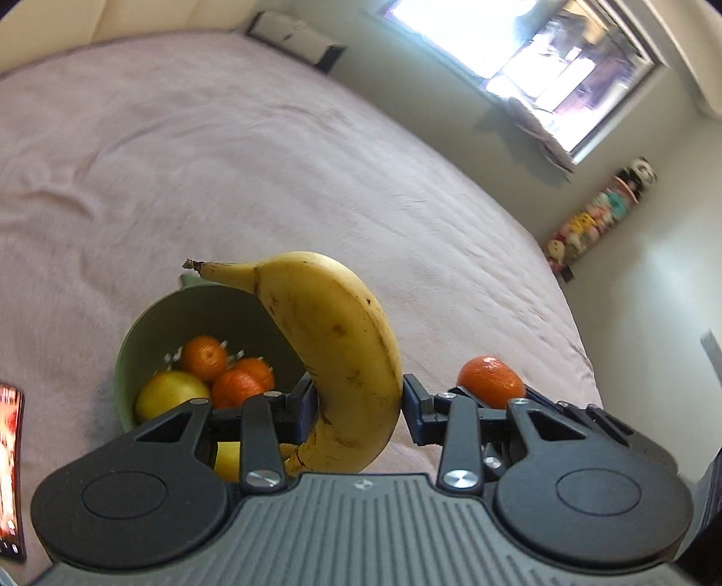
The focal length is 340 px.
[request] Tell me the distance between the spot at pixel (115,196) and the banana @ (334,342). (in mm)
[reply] 422 millimetres
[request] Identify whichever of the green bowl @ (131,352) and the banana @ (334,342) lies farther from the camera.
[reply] The green bowl is the more distant one.
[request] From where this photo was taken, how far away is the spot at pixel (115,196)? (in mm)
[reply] Somewhere near 342 millimetres.
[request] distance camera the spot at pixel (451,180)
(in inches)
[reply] Close to 49.1 inches.
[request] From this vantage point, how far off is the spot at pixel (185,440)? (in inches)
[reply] 2.8 inches.
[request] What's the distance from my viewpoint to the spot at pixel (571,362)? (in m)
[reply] It's about 0.924 metres away.
